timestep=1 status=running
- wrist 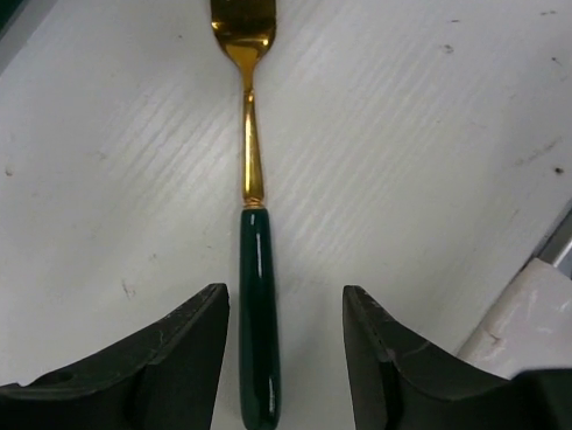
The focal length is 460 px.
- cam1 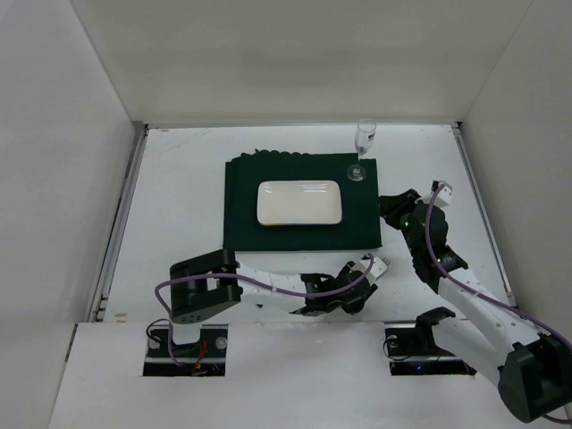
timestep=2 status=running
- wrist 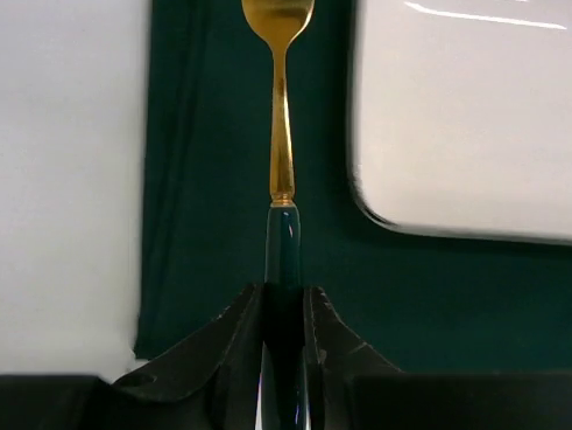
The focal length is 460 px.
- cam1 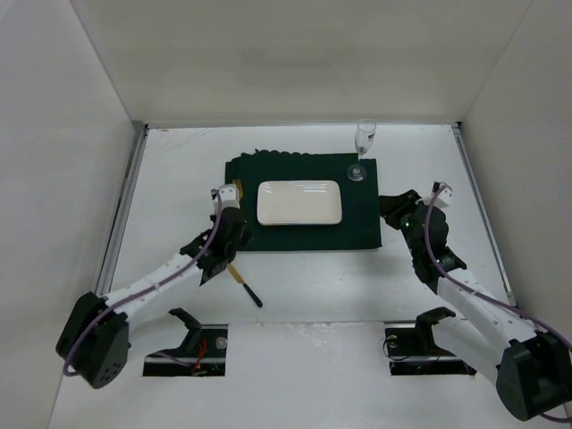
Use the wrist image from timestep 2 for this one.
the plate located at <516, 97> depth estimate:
25 centimetres
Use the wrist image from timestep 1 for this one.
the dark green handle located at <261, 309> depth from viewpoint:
16 centimetres
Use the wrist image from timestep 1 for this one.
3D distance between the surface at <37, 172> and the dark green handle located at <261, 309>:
9 centimetres
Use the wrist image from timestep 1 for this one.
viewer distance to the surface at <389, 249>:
17 centimetres
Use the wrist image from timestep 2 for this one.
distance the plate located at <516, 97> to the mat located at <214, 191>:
17 centimetres
